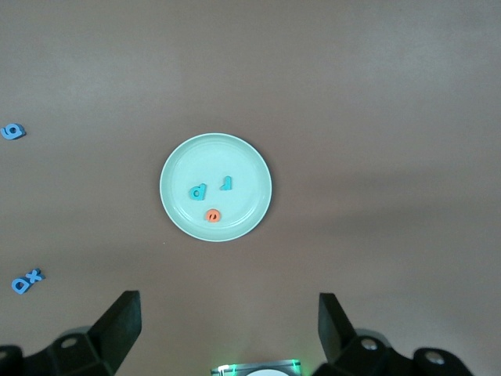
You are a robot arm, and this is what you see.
Input: How far do I need to slide sideways to line up with the blue plate seen at column 214, row 178? Reply in plain English.
Output: 2.1 inches to the left to line up with the blue plate seen at column 214, row 178.
Input: How far should I advance the hand so its fingertips are level with the blue plate seen at column 214, row 178? Tell me briefly.
Output: Around 15.8 inches to go.
